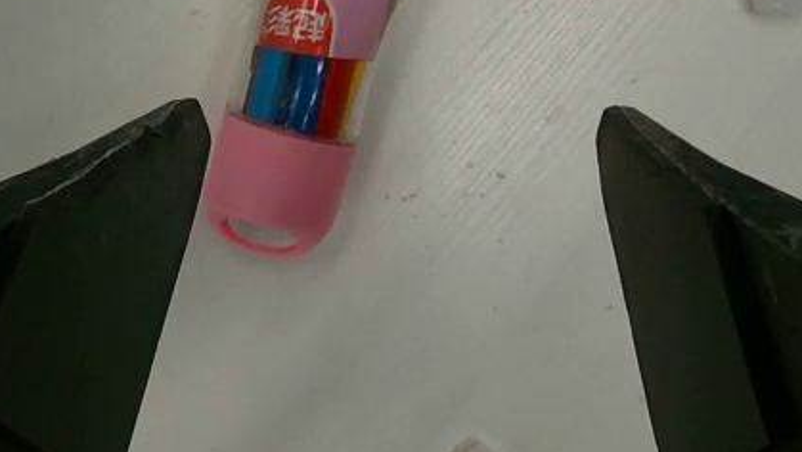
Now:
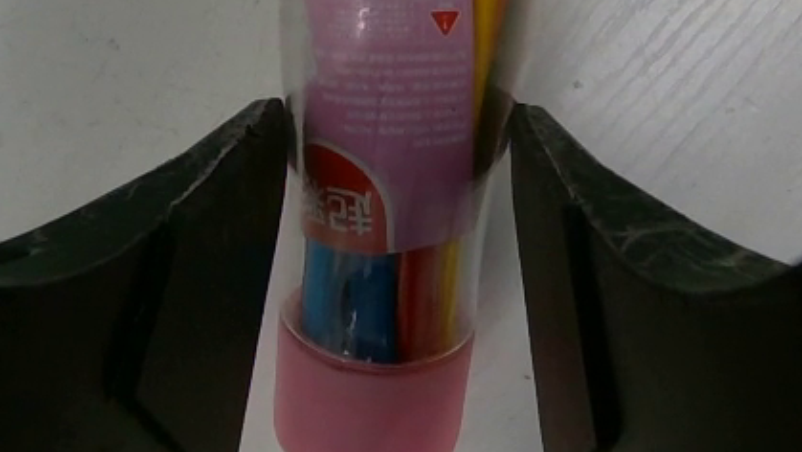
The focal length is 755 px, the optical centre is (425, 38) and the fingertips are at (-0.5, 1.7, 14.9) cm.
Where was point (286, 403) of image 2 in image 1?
[225, 164]
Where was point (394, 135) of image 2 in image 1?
out of view
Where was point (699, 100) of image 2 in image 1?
[507, 3]
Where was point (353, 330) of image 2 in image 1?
[293, 107]
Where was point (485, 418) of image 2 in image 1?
[353, 220]
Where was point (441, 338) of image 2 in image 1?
[342, 129]
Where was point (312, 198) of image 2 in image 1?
[282, 18]
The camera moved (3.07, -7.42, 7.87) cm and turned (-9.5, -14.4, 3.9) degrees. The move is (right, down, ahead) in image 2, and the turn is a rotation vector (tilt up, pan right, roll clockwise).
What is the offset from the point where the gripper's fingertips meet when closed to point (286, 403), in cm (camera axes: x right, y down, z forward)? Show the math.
In image 1: (225, 164)
Lens distortion: small
With the camera's turn undone = (225, 164) rotated by (9.5, 14.4, -3.9) degrees = (425, 41)
Parallax in y = 41 - 403 = -362 px
Pixels from centre = 41 - 38 = 3 px
Depth = (focal length · move down - pixels from centre · move ahead) / parallax = (755 · (-7.42) - 3 · 7.87) / (-362) = (-5602.1 - 23.61) / (-362) = -5625.71 / (-362) = 15.5 cm
Right of the camera = (x - centre x) · depth / focal length = (286 - 425) · 15.5 / 755 = -2.9 cm
Down from the camera = (y - centre y) · depth / focal length = (403 - 38) · 15.5 / 755 = 7.5 cm
From the fingertips = (right, down, depth) - fingertips = (-2.9, 7.5, 15.5) - (-0.5, 1.7, 14.9) = (-2.4, 5.8, 0.6) cm
Between the fingers? no
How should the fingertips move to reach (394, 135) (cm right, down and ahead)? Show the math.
In image 1: out of view, so can't triangulate
Depth by eye ≈ 13.3 cm
Right of the camera = (x - centre x) · depth / focal length = (394 - 425) · 13.3 / 755 = -0.5 cm
Down from the camera = (y - centre y) · depth / focal length = (135 - 38) · 13.3 / 755 = 1.7 cm
From the fingertips = (right, down, depth) - fingertips = (-0.5, 1.7, 13.3) - (-0.5, 1.7, 14.9) = (0.0, 0.0, -1.6) cm
Between the fingers? maybe
